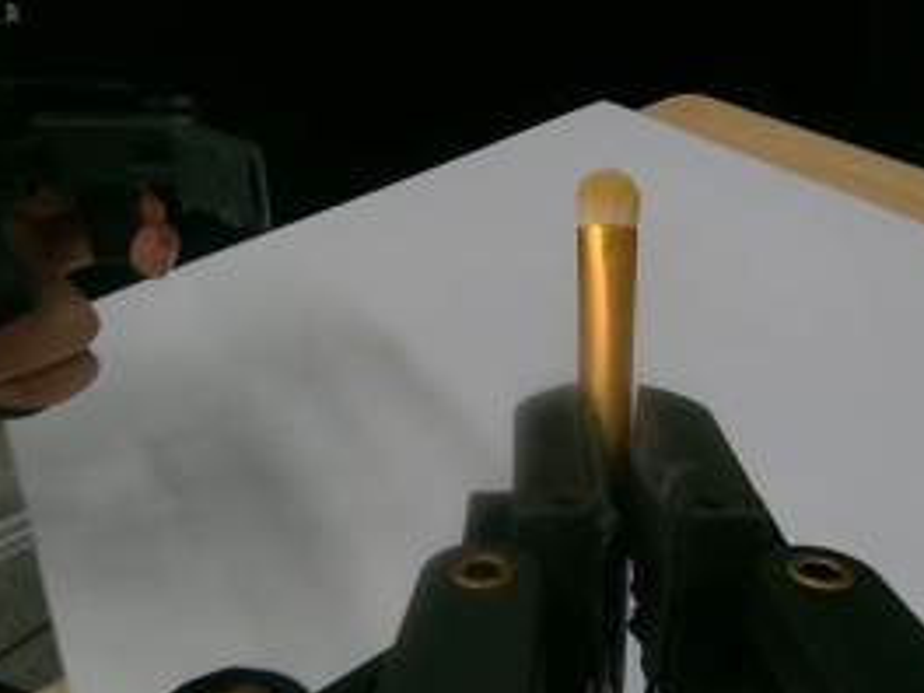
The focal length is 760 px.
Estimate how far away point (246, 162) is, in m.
0.223
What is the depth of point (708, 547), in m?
0.074
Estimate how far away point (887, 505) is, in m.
0.311
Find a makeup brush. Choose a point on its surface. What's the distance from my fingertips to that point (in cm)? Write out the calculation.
Where the fingertips would meet: at (590, 463), depth ~ 11.2 cm
Makeup brush: at (607, 190), depth ~ 8.6 cm
Ahead = object depth - fingertip depth = 8.6 - 11.2 = -2.6 cm
Right of the fingertips ~ 0.0 cm
Down from the fingertips ~ -3.2 cm
Distance = sqrt(ahead**2 + right**2 + down**2) = sqrt((-2.6)**2 + 0.0**2 + (-3.2)**2) = 4.1 cm
